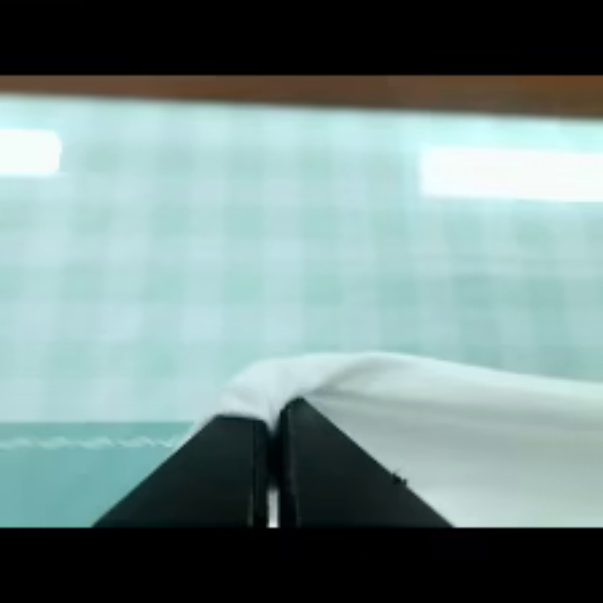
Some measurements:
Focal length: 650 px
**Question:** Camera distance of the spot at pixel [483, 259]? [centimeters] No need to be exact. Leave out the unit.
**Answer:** 62

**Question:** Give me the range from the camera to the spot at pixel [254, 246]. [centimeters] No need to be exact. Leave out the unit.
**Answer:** 60

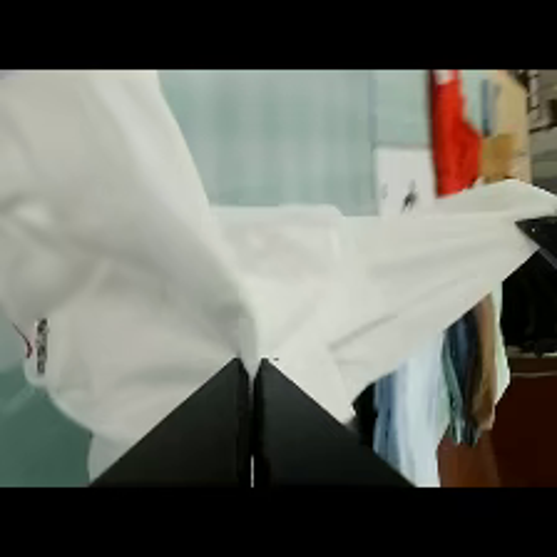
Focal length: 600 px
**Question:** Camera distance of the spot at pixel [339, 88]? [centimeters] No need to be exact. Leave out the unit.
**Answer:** 62

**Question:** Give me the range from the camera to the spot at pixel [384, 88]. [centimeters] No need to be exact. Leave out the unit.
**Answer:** 70

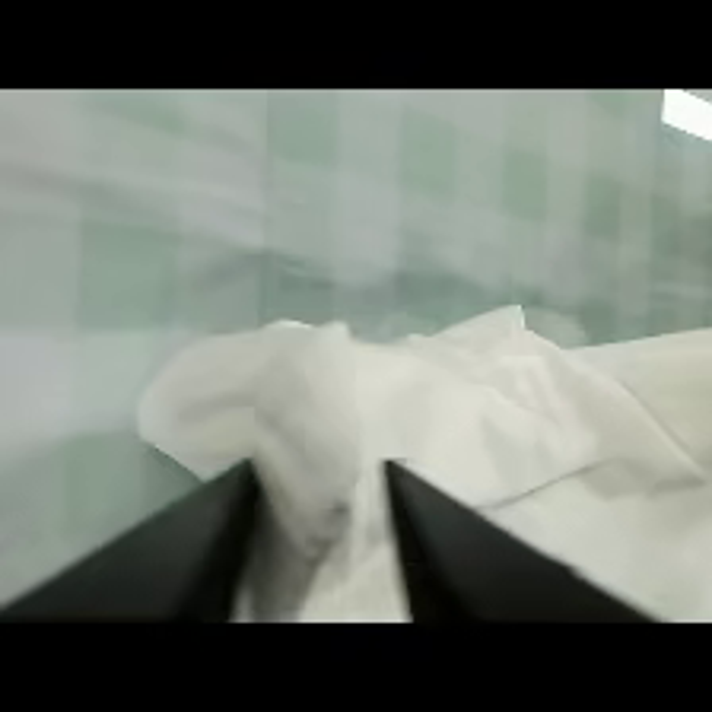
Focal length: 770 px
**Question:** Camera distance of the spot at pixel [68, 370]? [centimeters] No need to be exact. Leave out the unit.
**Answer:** 28

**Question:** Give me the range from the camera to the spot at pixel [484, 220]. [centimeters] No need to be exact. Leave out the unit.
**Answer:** 41

